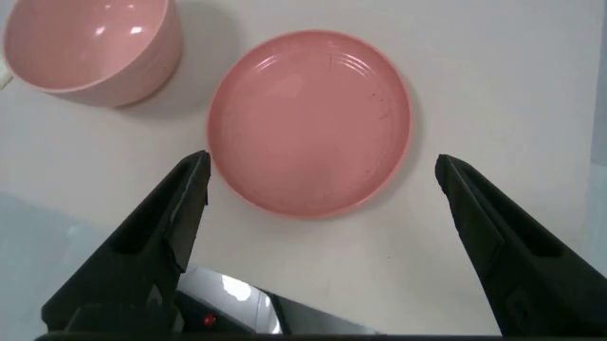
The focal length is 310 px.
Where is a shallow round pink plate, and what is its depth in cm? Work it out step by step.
Location: (310, 120)
Endpoints: (235, 191), (385, 57)
Size in the image = sqrt((385 - 235)**2 + (191 - 57)**2) = 201 px
Physical size ~ 18.0 cm
Depth = focal length * physical size / size in the image = 310 * 18.0 / 201 = 27.8 cm
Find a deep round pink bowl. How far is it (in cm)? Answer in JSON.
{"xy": [93, 47], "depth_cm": 31.9}
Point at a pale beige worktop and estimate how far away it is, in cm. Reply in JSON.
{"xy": [493, 77], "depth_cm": 29.3}
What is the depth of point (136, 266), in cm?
7.0
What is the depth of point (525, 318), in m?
0.07
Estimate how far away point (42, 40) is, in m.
0.29
